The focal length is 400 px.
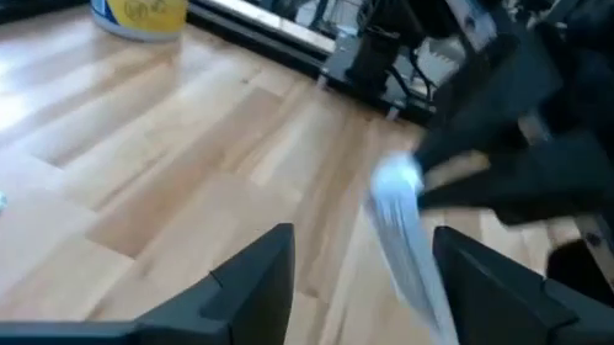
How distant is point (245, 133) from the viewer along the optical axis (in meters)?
0.42

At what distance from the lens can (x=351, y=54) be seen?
612mm

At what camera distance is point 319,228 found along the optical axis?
1.121 feet

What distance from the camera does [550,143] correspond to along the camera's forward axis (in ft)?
0.42

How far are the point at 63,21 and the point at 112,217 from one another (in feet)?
1.03

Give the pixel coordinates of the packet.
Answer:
(410, 249)

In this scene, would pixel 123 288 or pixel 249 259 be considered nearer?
pixel 249 259

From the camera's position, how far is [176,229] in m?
0.30

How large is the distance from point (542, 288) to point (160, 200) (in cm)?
29.0

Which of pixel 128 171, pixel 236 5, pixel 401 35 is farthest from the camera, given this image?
pixel 236 5

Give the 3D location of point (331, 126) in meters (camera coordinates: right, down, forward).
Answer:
(0.031, -0.056, 0.485)

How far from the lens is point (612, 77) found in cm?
13.5

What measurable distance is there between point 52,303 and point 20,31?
1.103 ft

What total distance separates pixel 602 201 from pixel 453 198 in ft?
0.17

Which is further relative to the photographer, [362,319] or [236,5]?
[236,5]

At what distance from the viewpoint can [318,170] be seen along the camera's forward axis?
405mm

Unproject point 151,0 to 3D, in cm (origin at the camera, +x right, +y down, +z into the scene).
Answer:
(-17.7, -19.7, 47.1)

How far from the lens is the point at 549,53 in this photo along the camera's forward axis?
140mm
